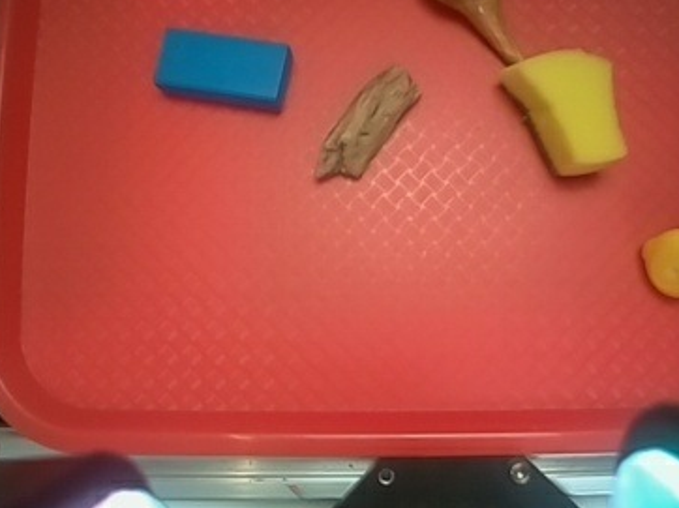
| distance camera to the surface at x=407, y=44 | 31.1 centimeters |
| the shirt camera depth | Shirt not visible |
